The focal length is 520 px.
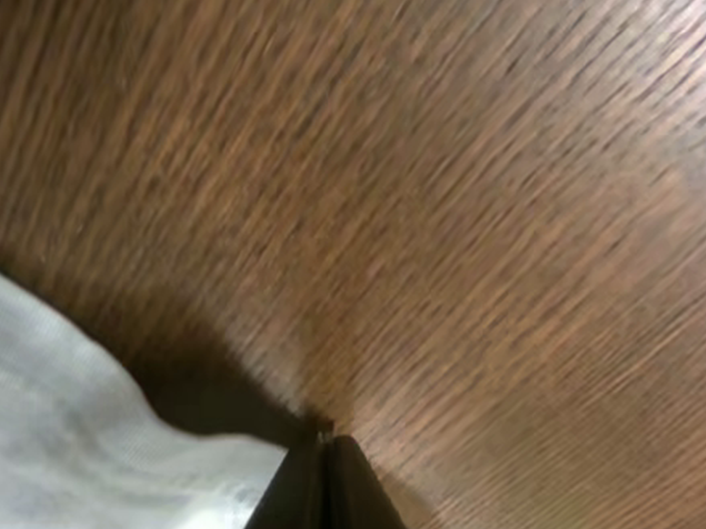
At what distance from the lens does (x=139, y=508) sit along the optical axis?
10.5cm

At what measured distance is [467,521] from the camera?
11.3cm

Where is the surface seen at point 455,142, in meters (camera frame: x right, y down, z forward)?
(0.014, -0.017, 0.072)

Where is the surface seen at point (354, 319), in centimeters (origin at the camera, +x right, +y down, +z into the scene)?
(0.0, 0.9, 8.6)

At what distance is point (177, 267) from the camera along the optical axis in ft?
0.260

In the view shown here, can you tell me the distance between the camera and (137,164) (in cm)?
7.1

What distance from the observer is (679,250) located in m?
0.082

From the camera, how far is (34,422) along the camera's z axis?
0.305 ft

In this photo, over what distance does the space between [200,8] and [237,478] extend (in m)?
0.083

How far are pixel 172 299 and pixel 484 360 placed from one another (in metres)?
0.053

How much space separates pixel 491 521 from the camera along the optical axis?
11.4 cm

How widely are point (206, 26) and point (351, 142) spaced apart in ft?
0.076

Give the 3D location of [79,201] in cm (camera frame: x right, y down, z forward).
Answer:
(-4.0, -0.9, 7.3)

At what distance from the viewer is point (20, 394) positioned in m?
0.089

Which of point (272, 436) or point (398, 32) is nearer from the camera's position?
point (398, 32)

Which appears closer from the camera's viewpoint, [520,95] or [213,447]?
[520,95]

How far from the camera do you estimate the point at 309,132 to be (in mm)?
70

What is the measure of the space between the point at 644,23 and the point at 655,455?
81mm

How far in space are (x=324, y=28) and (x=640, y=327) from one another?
6.9 cm

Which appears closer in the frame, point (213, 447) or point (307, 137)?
point (307, 137)

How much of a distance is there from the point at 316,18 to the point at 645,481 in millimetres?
108
